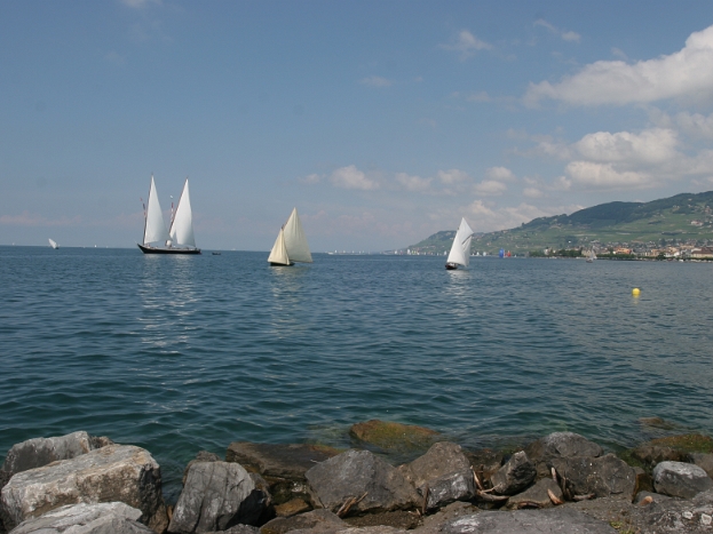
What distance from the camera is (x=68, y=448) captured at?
9.35 metres

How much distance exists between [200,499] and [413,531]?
306 centimetres

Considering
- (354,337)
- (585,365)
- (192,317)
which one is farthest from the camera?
(192,317)

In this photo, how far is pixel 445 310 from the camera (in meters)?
38.1

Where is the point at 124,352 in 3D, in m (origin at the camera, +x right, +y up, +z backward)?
(-8.47, -3.14, -20.24)

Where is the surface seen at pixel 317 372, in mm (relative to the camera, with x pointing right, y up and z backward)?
(-1284, -3477, -18323)

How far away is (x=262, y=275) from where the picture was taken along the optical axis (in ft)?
261

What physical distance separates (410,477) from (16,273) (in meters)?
71.2

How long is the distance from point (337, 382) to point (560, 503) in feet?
29.5

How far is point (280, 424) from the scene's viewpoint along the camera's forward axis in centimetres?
1296

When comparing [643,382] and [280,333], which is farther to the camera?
[280,333]

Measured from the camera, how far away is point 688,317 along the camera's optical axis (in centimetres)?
3619

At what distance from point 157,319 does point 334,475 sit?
22.8 meters

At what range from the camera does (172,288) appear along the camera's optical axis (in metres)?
50.6

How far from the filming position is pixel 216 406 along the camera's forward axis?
14.2 metres

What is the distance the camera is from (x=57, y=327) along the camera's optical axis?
2541cm

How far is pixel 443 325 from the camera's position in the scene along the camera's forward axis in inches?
1192

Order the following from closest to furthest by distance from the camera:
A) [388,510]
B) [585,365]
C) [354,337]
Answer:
[388,510] → [585,365] → [354,337]

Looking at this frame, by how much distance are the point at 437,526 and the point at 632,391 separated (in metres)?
11.9

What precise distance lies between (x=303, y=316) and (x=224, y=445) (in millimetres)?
21323

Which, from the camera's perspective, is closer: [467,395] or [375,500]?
[375,500]

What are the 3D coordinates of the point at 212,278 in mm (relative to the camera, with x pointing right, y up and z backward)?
(-17894, -1448, -68943)

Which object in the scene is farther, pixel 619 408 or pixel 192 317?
pixel 192 317
